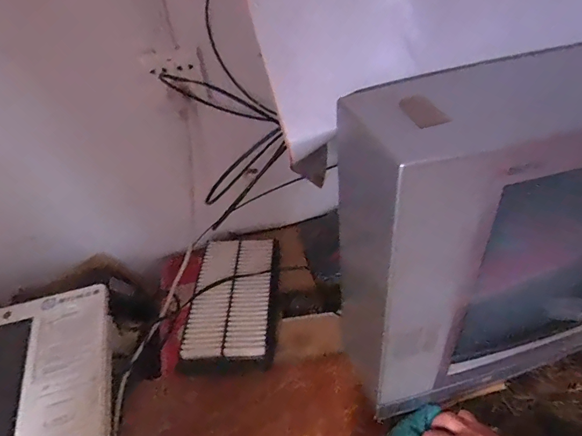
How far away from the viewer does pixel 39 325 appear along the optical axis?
65.8 cm

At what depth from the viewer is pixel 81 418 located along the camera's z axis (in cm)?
57.1

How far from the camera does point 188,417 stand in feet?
1.978

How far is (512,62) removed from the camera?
15.15 inches

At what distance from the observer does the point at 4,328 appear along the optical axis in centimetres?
66.2

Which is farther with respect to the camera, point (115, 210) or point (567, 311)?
point (115, 210)

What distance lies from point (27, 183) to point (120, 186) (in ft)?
0.492

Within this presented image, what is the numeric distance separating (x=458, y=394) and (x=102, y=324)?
0.588m

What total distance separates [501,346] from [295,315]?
14.38 inches

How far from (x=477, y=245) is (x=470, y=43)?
33.6cm

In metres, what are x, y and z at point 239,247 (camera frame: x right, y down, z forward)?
(-0.104, 0.062, 0.825)

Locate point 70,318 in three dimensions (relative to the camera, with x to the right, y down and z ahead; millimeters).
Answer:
(-353, 163, 663)

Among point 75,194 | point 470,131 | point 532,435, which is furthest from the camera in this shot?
point 75,194

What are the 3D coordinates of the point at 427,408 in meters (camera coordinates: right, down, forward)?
(0.199, 0.278, 0.555)

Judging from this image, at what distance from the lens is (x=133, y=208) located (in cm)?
80.1

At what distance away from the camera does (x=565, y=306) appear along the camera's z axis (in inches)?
24.37

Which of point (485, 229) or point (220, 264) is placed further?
point (220, 264)

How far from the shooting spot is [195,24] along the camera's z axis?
1.973ft

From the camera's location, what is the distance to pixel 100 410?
582 mm

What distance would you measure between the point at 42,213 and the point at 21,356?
26.7 centimetres

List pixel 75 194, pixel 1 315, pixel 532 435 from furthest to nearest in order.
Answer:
1. pixel 75 194
2. pixel 1 315
3. pixel 532 435

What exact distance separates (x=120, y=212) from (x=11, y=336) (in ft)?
0.881

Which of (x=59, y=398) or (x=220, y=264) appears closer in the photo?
(x=59, y=398)
